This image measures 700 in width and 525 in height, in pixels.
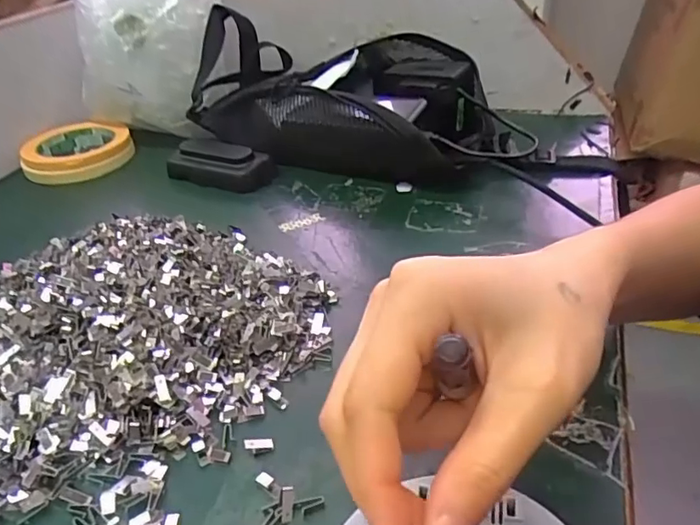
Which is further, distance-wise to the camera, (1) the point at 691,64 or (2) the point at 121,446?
(1) the point at 691,64

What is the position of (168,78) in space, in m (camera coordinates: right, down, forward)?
(-0.185, -0.188, 0.569)

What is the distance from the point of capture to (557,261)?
0.654 feet

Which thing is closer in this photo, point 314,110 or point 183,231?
point 183,231

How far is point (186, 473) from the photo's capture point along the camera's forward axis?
0.270 m

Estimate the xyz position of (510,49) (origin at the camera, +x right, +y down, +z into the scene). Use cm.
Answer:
(16.4, -21.7, 56.8)

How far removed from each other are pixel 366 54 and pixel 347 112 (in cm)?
10.7

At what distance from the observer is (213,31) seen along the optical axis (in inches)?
23.47

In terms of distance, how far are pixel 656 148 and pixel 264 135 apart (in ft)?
3.498

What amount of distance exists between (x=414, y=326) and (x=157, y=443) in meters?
0.181

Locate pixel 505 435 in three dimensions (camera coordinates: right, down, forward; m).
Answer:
(0.045, 0.049, 0.159)

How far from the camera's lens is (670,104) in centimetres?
134.2

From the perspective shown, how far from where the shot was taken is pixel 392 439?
0.522ft

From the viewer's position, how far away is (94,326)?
32.9cm

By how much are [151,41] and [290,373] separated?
40.2 cm

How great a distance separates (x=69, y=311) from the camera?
1.123 feet

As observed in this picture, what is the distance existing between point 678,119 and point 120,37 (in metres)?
1.311

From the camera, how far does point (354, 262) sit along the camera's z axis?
402 millimetres

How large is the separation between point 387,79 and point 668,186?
1169mm

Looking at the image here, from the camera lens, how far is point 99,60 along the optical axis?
1.865 feet

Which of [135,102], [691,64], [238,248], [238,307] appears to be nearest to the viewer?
[238,307]

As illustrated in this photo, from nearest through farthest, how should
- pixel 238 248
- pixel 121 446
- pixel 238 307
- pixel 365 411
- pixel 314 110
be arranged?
pixel 365 411 < pixel 121 446 < pixel 238 307 < pixel 238 248 < pixel 314 110

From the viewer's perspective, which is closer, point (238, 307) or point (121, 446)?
point (121, 446)
